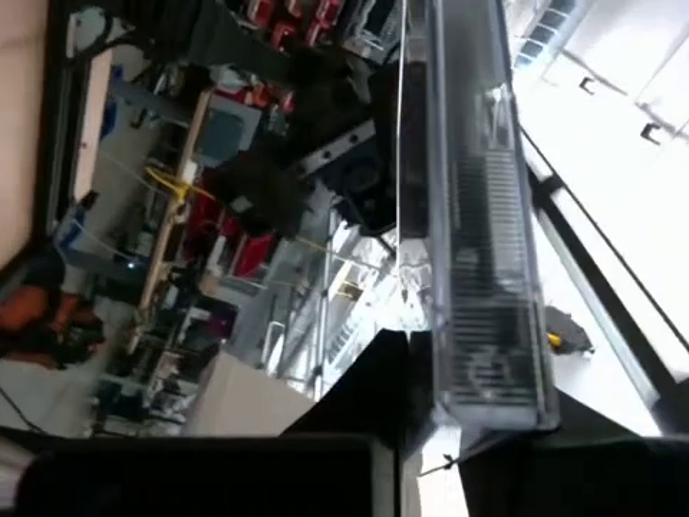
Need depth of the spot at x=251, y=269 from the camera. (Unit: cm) Maybe 486.8 cm.
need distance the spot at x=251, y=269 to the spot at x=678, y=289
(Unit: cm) It comes to 375.0 cm.
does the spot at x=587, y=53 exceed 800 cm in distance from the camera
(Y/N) N
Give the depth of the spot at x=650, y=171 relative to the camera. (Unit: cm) 249.6 cm from the camera.
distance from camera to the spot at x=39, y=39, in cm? Its depth is about 51.2 cm.
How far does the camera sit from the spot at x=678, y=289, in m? 2.122 m, roughly.
